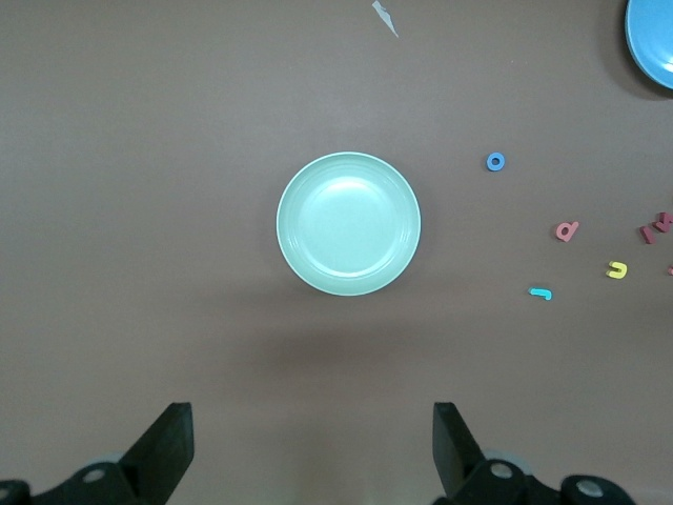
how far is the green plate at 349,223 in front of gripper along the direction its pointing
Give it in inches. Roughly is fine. 17 in
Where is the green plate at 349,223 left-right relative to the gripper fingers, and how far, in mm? 24 mm right
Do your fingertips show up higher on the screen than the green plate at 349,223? no
